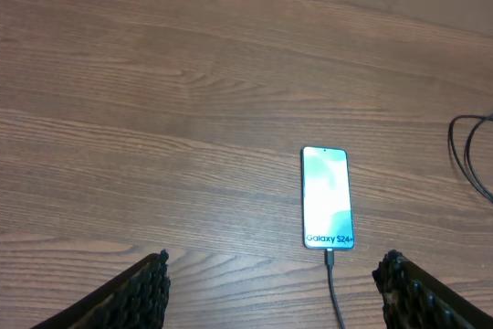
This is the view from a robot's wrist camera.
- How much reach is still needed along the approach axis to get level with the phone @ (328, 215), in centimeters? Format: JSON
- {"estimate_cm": 30}
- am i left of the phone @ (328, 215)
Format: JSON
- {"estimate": true}
